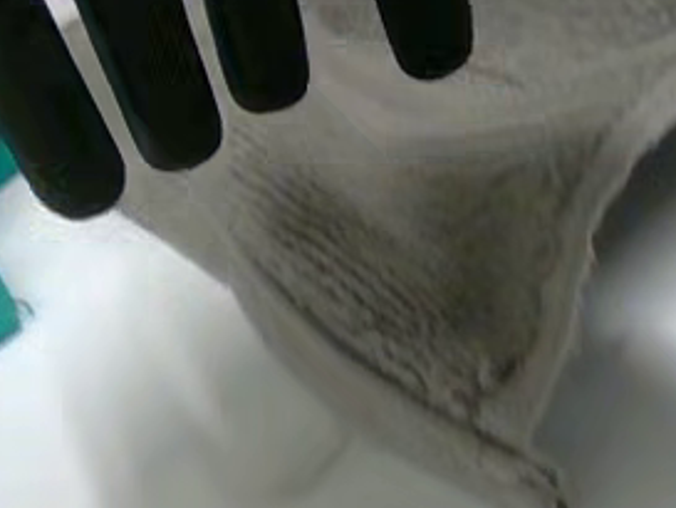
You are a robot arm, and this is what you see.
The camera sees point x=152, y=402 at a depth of 21.4 centimeters.
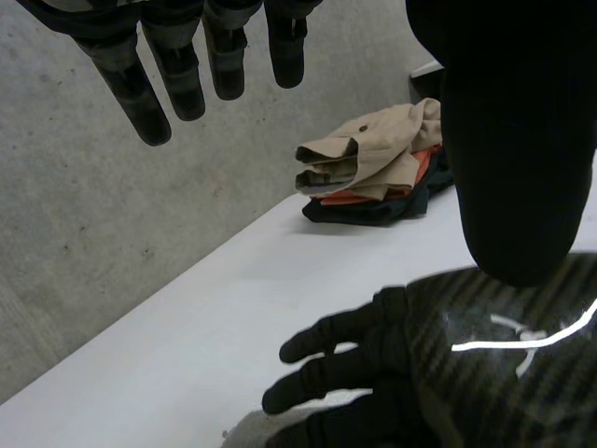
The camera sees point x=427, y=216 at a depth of 57.2 centimeters.
